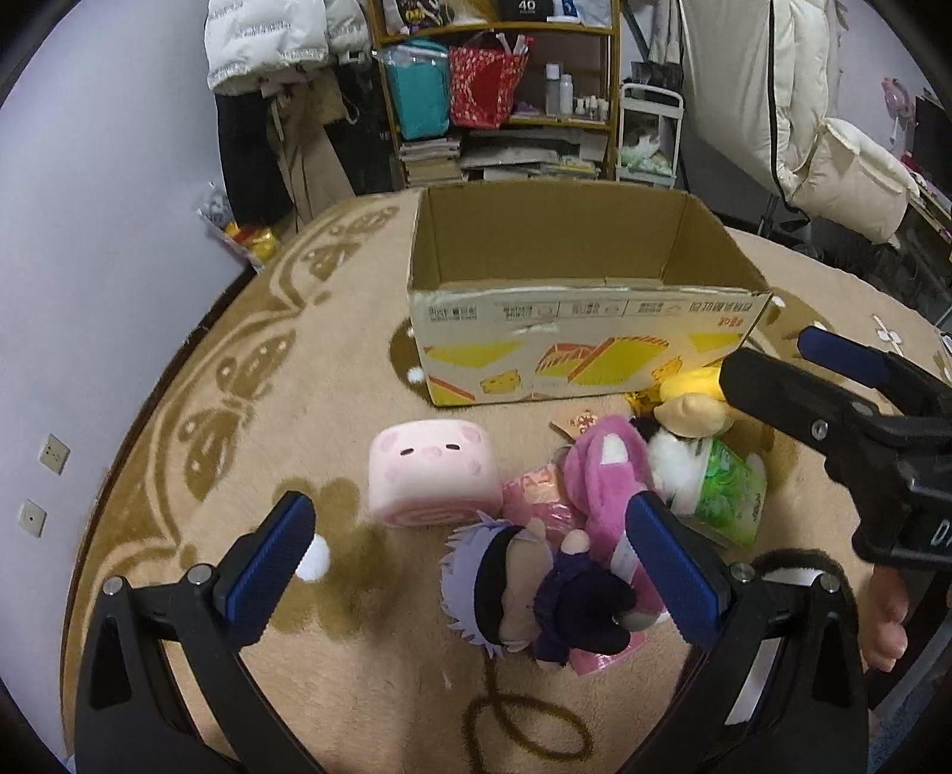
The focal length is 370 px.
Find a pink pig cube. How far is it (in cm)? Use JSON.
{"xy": [431, 470], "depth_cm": 19.9}
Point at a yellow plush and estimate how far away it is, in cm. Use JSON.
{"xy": [693, 402], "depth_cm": 18.6}
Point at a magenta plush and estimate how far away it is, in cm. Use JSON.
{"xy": [601, 483], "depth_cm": 16.8}
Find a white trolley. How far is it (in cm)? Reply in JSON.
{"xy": [648, 137], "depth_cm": 86.0}
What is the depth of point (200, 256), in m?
0.918
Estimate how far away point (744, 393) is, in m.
0.088
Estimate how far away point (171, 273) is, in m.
0.828
